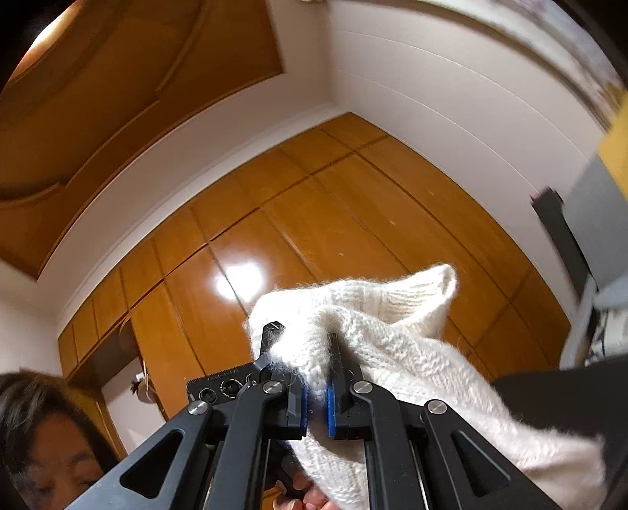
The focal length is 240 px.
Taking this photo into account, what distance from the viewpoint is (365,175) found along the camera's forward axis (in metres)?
1.43

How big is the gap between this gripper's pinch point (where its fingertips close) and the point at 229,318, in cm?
109.7

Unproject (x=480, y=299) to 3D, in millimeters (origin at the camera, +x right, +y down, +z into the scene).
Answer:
(921, 138, 1114)

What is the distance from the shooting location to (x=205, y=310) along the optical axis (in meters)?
1.15

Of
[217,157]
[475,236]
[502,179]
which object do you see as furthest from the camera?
[217,157]

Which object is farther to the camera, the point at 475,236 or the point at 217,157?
the point at 217,157

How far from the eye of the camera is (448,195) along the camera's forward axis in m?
1.37

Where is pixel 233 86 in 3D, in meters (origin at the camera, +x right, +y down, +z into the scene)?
(-0.550, -1.277, 1.192)

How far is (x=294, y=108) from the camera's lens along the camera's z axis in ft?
5.23

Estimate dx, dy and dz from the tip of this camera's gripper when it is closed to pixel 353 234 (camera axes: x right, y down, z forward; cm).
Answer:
(20.7, -25.5, 114.5)

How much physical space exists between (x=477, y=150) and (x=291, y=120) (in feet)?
4.60

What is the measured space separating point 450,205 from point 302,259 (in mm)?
1014

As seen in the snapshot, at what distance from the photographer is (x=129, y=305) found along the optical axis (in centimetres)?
117.6

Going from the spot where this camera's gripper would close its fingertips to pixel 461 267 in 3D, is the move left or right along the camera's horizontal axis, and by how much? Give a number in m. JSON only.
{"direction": "right", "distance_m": 0.830}

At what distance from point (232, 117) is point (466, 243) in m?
1.75

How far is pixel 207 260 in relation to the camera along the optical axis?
125.4 cm

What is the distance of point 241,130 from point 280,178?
53.6 centimetres

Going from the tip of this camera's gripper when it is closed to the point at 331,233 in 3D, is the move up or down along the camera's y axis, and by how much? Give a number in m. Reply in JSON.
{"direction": "up", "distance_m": 0.258}

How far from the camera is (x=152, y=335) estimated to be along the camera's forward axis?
3.664 ft

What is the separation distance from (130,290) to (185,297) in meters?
0.48

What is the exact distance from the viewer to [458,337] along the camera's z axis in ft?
3.47

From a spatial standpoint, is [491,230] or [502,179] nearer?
[502,179]

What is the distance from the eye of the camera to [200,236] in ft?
4.32

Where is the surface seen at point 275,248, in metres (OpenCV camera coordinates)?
(-0.207, -0.138, 1.256)

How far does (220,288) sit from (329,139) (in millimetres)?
1292

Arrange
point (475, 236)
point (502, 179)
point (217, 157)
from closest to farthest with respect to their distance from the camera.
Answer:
point (502, 179) < point (475, 236) < point (217, 157)
